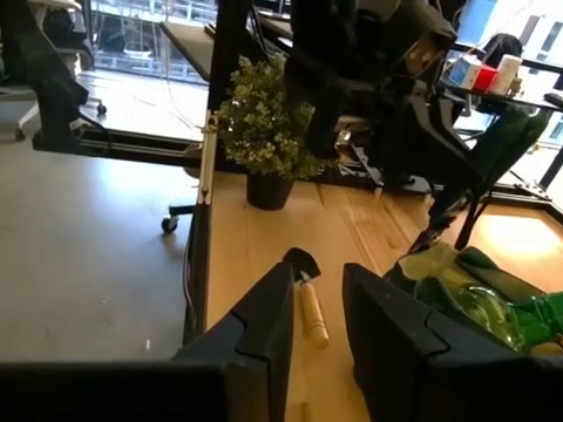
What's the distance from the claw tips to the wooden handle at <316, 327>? approximately 303 mm
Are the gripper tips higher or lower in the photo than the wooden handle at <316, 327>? higher
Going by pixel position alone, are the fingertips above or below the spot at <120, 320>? above
